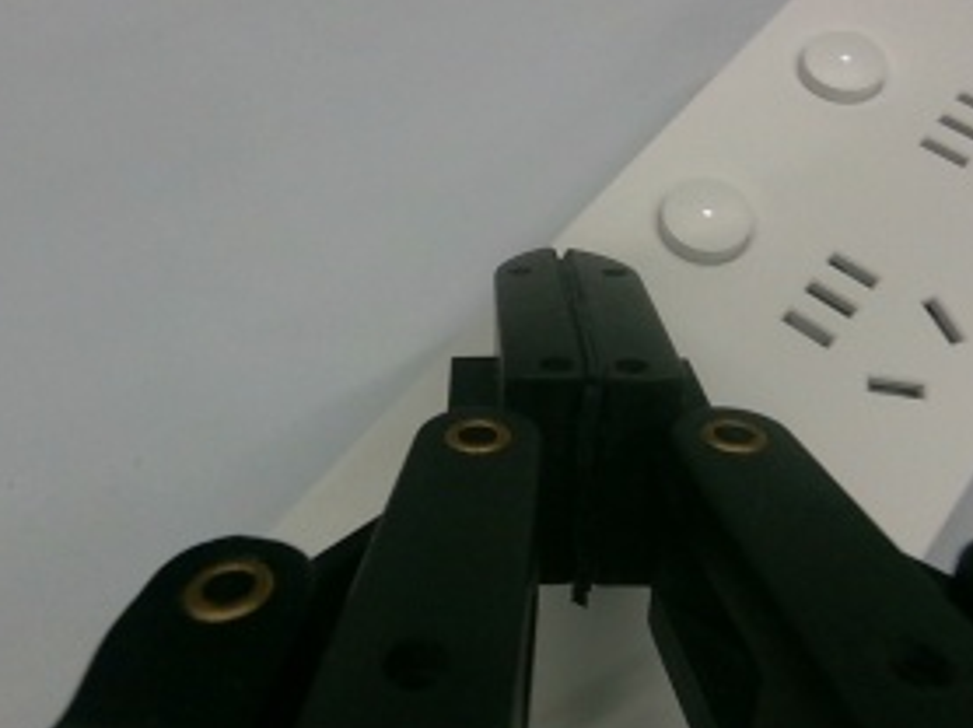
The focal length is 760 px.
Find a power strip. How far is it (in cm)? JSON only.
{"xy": [869, 215], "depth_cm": 12.1}
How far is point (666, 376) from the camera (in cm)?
8.2
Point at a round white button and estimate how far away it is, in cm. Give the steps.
Pixel: (845, 64)
Opposite edges: (799, 68), (887, 68)
Size in the image = 887 - 799 = 88 px
Actual size ≈ 1.5 cm
Depth = focal length · actual size / size in the image = 760 · 1.5 / 88 = 13.0 cm
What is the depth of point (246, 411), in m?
0.146
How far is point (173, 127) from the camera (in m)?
0.180
